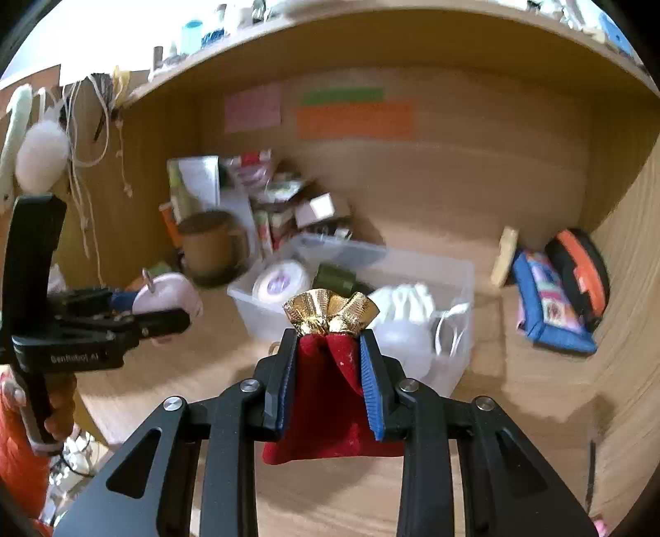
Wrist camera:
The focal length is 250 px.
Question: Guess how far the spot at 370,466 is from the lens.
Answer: 6.7 inches

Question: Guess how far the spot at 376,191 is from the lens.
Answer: 16.4 inches

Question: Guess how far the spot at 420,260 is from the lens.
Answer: 12.4 inches

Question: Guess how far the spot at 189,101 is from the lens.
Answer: 16.3 inches

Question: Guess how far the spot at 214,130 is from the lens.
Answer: 18.4 inches

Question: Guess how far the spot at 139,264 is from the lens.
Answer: 16.2 inches

